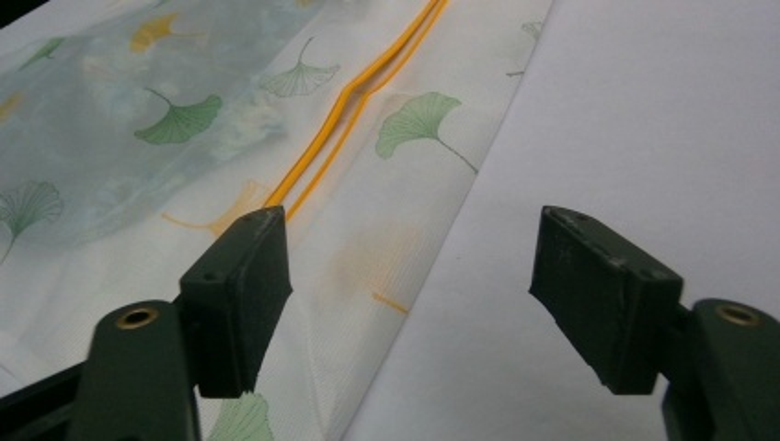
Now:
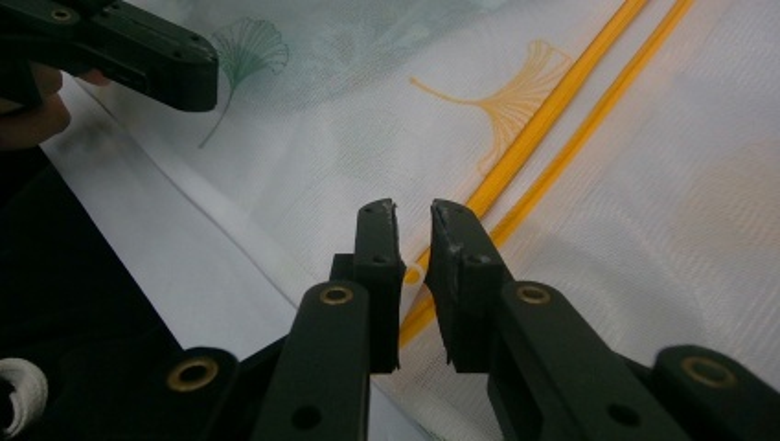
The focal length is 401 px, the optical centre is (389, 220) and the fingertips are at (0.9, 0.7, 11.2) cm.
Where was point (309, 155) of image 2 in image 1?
[79, 282]
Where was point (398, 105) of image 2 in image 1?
[153, 235]
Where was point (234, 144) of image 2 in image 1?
[9, 283]
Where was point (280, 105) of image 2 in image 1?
[53, 248]
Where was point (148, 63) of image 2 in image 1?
out of view
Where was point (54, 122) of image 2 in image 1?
out of view
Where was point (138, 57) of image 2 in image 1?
out of view
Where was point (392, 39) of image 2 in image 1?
[159, 185]
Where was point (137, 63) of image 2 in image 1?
out of view
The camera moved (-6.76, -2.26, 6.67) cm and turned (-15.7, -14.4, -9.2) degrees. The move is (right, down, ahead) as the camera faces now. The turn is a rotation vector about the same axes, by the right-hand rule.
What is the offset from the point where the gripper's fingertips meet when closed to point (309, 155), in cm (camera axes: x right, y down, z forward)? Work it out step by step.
Same point in image 1: (79, 282)
Lens distortion: small
Without the rotation = (79, 282) rotated by (15.7, 14.4, 9.2) degrees = (217, 134)
Shift in x = 217 - 309 = -92 px
Pixels from centre = 217 - 389 = -172 px
Depth = (focal length · move right - pixels from centre · move ahead) / shift = (401 · (-6.76) - (-172) · 6.67) / (-92) = (-2710.76 - (-1147.24)) / (-92) = -1563.52 / (-92) = 17.0 cm
Right of the camera = (x - centre x) · depth / focal length = (309 - 389) · 17.0 / 401 = -3.4 cm
Down from the camera = (y - centre y) · depth / focal length = (155 - 220) · 17.0 / 401 = -2.8 cm
Offset = (right, down, depth) - fingertips = (-3.4, -2.8, 17.0) - (0.9, 0.7, 11.2) = (-4.3, -3.5, 5.8) cm
Between the fingers? no
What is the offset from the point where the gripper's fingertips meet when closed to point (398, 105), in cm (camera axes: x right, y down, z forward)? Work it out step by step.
Same point in image 1: (153, 235)
Lens distortion: small
Without the rotation = (153, 235) rotated by (15.7, 14.4, 9.2) degrees = (277, 99)
Shift in x = 277 - 398 = -121 px
Pixels from centre = 277 - 389 = -112 px
Depth = (focal length · move right - pixels from centre · move ahead) / shift = (401 · (-6.76) - (-112) · 6.67) / (-121) = (-2710.76 - (-747.04)) / (-121) = -1963.72 / (-121) = 16.2 cm
Right of the camera = (x - centre x) · depth / focal length = (398 - 389) · 16.2 / 401 = 0.4 cm
Down from the camera = (y - centre y) · depth / focal length = (105 - 220) · 16.2 / 401 = -4.6 cm
Offset = (right, down, depth) - fingertips = (0.4, -4.6, 16.2) - (0.9, 0.7, 11.2) = (-0.5, -5.3, 5.0) cm
Between the fingers? no
